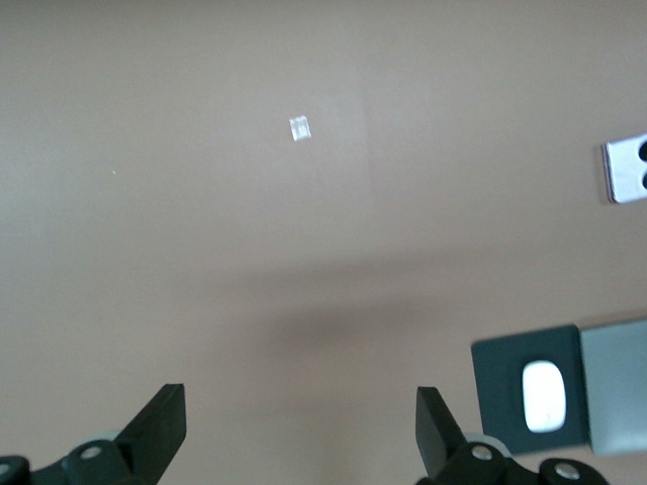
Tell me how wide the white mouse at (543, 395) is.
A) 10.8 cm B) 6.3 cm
B)
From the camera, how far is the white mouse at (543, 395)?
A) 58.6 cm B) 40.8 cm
A)
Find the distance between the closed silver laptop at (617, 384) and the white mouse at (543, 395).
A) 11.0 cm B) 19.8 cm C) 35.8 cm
A)
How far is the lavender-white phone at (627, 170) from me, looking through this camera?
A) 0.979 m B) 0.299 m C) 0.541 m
C)
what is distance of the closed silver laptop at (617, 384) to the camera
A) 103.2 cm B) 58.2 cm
B)
